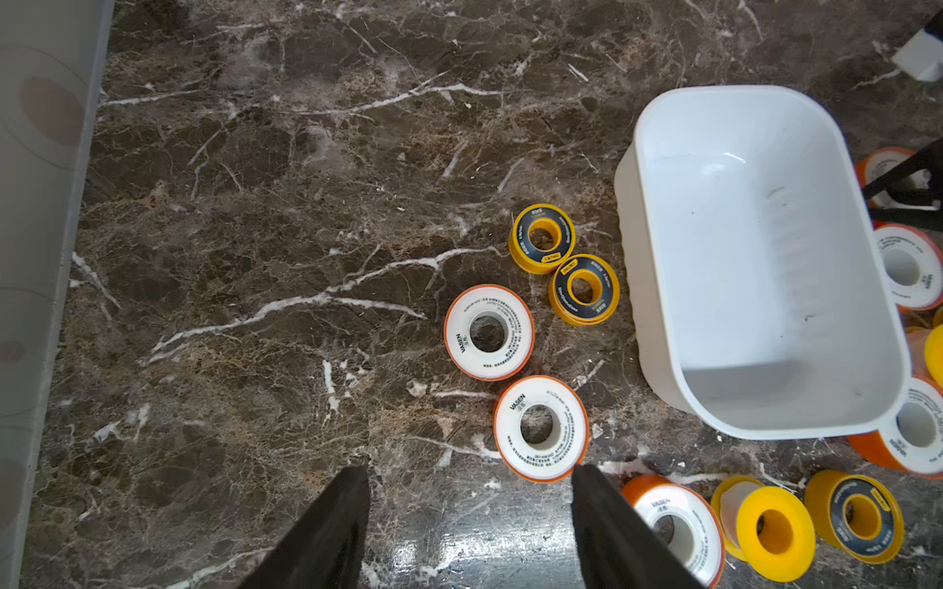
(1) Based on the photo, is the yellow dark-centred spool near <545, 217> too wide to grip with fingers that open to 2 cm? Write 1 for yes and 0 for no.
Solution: 1
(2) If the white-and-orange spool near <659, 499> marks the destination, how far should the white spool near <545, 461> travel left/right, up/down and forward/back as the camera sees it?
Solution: 8.2 cm right, 2.4 cm down and 0.5 cm back
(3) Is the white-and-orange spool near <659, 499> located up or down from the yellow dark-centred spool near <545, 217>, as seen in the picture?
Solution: down
